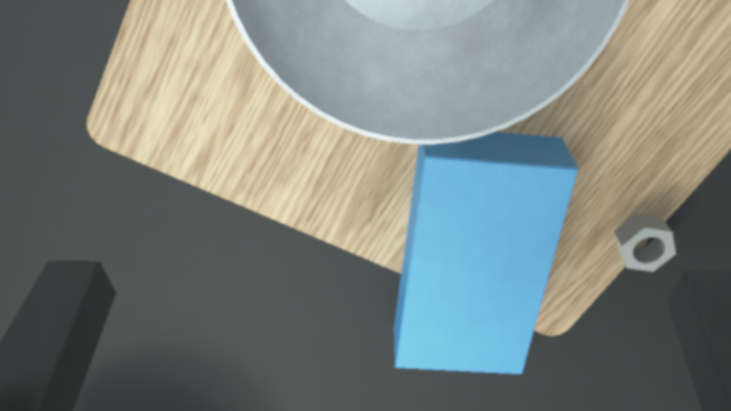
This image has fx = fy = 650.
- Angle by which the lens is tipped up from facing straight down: 33 deg
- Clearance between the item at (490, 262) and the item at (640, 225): 4.0 centimetres
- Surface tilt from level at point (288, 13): 65 deg
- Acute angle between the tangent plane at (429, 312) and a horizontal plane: 0 deg
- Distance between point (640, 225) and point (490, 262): 8.2 centimetres
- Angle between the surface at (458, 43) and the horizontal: 48 deg
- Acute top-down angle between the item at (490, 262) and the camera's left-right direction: 86 deg
